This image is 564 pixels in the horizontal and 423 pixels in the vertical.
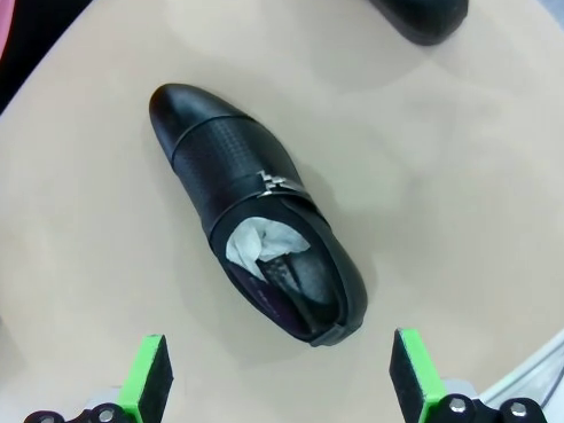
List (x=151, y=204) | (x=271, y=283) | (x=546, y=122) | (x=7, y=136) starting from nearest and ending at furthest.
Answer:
(x=271, y=283), (x=546, y=122), (x=151, y=204), (x=7, y=136)

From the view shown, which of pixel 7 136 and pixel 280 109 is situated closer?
pixel 280 109

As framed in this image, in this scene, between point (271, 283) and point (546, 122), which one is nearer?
point (271, 283)

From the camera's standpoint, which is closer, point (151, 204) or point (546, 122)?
point (546, 122)

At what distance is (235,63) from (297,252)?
198mm

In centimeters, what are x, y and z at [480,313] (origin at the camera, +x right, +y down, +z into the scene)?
(18.1, 9.1, 34.0)

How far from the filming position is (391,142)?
0.35 metres

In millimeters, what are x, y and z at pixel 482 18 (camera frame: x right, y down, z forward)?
(186, -180, 328)

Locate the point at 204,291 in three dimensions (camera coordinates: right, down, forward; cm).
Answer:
(-7.6, 7.8, 39.6)

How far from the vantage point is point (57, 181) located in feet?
1.42

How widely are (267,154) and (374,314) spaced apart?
0.561ft

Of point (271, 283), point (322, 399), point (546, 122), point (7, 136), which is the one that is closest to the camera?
point (271, 283)

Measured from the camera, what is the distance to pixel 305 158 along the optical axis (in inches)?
14.57

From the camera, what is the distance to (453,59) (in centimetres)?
33.7

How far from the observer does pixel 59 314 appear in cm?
44.1

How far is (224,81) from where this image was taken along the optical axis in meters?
0.38

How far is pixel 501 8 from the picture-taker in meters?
0.32

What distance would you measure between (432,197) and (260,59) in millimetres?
203

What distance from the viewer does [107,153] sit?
416mm

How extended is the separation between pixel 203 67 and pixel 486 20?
27.7 centimetres

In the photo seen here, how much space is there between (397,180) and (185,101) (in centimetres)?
19.9

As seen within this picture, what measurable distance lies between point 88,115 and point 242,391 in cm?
33.9

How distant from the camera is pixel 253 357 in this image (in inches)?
15.28
